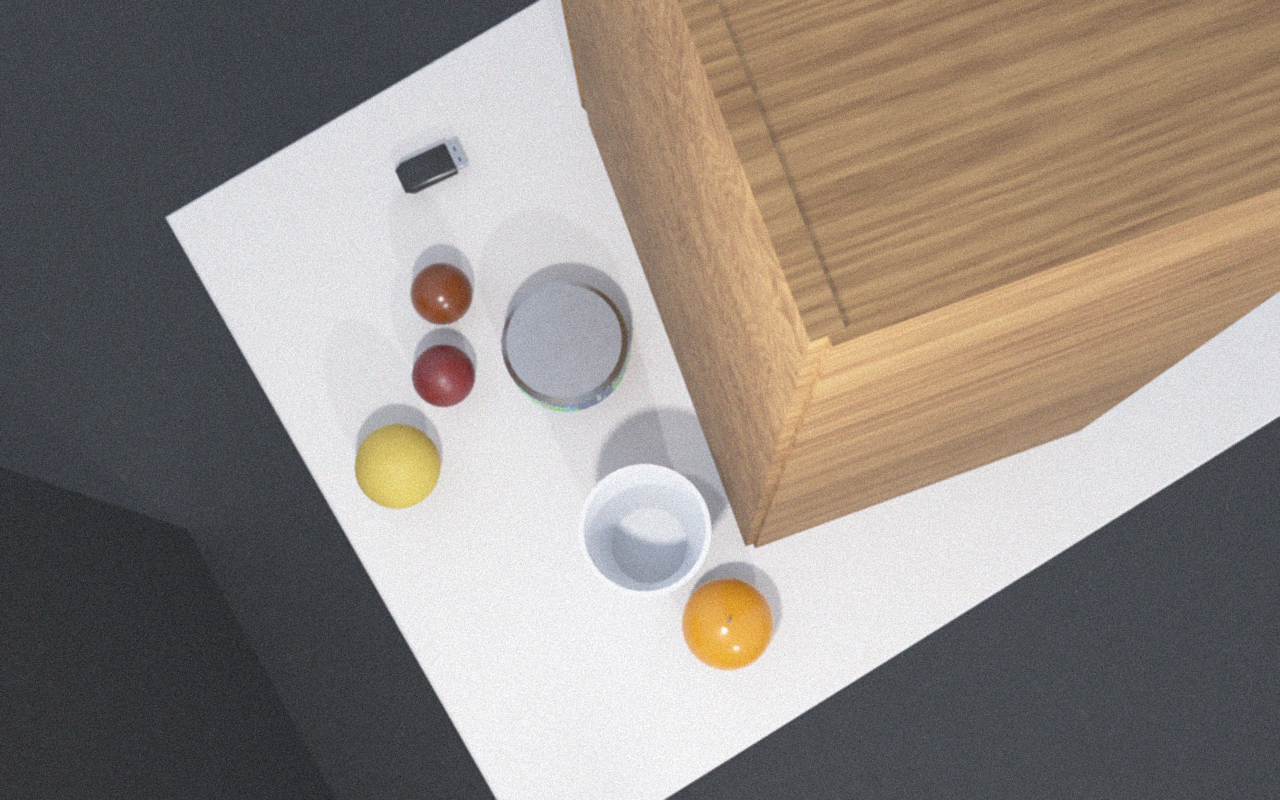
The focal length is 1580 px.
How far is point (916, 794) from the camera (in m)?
1.813
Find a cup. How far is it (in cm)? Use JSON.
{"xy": [644, 530], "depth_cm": 105.4}
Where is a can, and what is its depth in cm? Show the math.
Pixel: (565, 346)
Endpoints: (540, 286), (591, 406)
Apparent span = √((591 - 540)² + (406 - 286)²) = 130 px
Physical span ≈ 8.8 cm
Depth = focal length · physical span / apparent span = 1580 · 8.8 / 130 = 107.0 cm
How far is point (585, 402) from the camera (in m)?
1.049
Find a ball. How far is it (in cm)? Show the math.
Pixel: (443, 375)
Endpoints: (421, 353), (465, 398)
Apparent span = √((465 - 421)² + (398 - 353)²) = 63 px
Physical span ≈ 4.2 cm
Depth = focal length · physical span / apparent span = 1580 · 4.2 / 63 = 105.3 cm
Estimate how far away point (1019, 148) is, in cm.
45.9
